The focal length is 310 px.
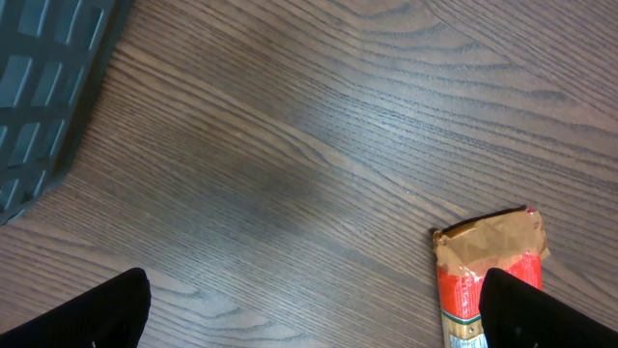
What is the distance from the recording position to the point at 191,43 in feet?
0.769

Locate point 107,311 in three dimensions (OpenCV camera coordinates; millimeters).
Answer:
(-50, 34, 77)

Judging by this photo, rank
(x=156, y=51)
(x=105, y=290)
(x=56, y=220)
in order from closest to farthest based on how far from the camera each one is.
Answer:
(x=105, y=290) → (x=156, y=51) → (x=56, y=220)

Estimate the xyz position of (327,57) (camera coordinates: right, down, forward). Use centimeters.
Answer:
(1.3, -9.0, 24.0)

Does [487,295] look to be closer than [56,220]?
Yes

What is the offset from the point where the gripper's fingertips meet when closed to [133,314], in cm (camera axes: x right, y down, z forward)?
(-4.9, 0.6, -0.8)

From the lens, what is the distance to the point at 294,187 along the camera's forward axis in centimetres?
25.7

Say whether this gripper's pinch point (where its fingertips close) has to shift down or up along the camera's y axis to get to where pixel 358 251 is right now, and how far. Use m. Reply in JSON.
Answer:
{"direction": "down", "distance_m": 0.032}

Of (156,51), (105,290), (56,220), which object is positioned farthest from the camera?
(56,220)

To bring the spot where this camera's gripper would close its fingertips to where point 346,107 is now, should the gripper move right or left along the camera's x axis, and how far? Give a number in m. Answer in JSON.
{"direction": "right", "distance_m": 0.029}

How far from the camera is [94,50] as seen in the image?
194 mm

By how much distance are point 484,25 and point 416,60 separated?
58mm

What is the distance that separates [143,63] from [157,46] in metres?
0.017

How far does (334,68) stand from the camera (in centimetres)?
24.1

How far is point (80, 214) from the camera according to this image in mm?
256

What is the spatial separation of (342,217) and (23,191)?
21.7cm

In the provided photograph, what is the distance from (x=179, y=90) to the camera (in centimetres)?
24.0

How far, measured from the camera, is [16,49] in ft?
0.449

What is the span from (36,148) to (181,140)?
8.8cm

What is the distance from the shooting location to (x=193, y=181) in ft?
0.832

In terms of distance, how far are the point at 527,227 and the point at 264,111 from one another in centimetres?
23.7

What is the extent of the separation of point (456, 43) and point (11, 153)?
29.5cm

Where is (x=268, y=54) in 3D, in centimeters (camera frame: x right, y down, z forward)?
(-3.1, -9.1, 23.8)

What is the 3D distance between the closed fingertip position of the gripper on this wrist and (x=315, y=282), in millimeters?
189

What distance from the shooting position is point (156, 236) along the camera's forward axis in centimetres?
26.1

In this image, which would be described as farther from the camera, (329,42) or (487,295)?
(329,42)

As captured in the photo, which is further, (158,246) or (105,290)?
(158,246)
